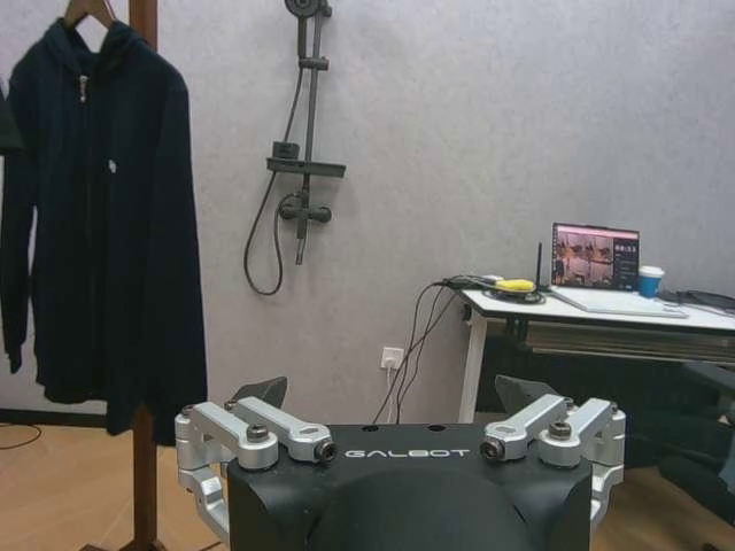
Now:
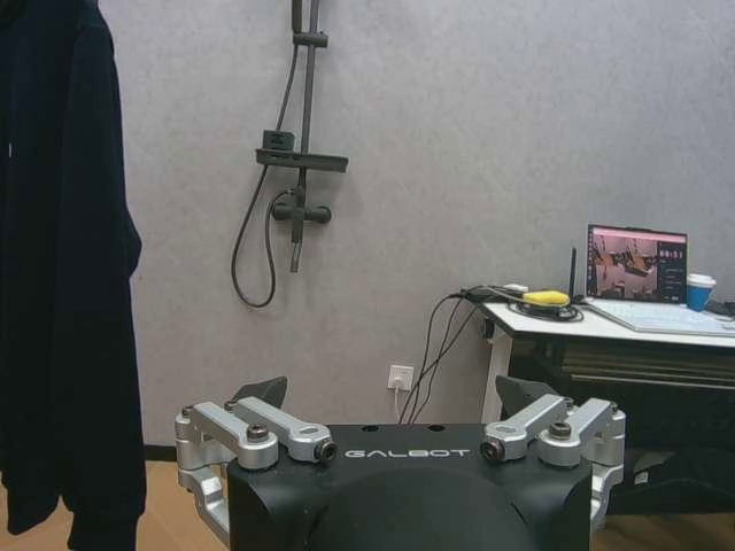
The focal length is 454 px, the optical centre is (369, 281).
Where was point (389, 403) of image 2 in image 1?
[383, 381]
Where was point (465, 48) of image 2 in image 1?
[447, 70]
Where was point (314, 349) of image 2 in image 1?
[316, 332]
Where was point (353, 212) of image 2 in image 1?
[350, 212]
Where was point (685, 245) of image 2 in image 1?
[637, 240]
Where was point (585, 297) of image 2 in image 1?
[550, 286]
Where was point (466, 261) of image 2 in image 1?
[449, 255]
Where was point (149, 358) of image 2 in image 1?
hidden
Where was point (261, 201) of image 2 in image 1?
[270, 202]
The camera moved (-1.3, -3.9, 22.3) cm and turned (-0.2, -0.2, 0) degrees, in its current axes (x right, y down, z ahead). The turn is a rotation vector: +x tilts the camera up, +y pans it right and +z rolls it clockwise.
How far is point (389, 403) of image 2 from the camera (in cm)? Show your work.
In image 1: (383, 381)
Lens distortion: small
Corrected for the turn = (383, 381) rotated by (0.2, 0.2, 0) degrees = (385, 379)
Shift in y = 379 - 403 = -24 px
Pixels from centre = 379 - 281 = 98 px
Depth = (focal length * move down - pixels from centre * move ahead) / shift = (454 * (-3.9) - 98 * 22.3) / (-24) = (-1770.6 - 2185.4) / (-24) = -3956 / (-24) = 164.8 cm
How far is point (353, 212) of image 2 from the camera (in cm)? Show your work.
In image 1: (350, 212)
Lens distortion: small
Corrected for the turn = (350, 212) rotated by (0.2, 0.2, 0) degrees = (352, 210)
Shift in y = 210 - 212 = -2 px, too small to triangulate
Depth ≈ 152.4 cm
